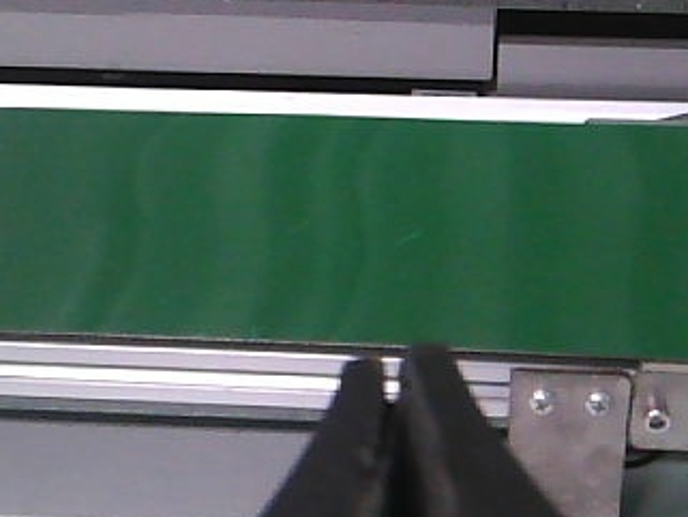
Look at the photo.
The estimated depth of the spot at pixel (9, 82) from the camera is 0.60 m.
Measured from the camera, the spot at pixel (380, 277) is 0.31 m away.
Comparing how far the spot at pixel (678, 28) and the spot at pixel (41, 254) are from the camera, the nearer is the spot at pixel (41, 254).
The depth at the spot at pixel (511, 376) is 0.28 m.
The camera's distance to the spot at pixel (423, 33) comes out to 0.55 m.
